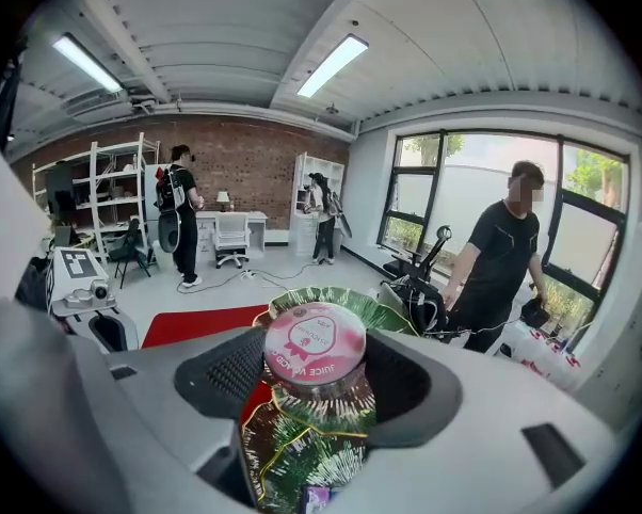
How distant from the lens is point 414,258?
2212 mm

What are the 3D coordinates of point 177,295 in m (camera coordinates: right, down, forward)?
(-1.662, 0.473, 1.468)

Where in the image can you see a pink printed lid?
(315, 348)

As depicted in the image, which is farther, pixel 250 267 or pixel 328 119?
pixel 328 119

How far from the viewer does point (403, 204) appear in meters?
2.71

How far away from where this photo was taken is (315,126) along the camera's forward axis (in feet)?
8.24

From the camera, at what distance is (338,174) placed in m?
3.31

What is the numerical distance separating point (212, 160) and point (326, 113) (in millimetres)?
2407

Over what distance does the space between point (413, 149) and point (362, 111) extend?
3.945 ft

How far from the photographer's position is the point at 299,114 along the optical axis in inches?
103.76

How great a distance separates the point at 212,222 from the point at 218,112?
1908 mm

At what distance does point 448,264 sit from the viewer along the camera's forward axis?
208.9 cm

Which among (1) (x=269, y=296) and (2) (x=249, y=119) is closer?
(1) (x=269, y=296)

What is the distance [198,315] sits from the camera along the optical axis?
1.439ft

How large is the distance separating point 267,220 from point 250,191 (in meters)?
0.68

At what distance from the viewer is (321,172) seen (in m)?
3.12

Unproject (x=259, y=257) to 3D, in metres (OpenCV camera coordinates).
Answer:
(-1.093, 0.014, 2.752)

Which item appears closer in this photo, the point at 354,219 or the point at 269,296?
the point at 269,296
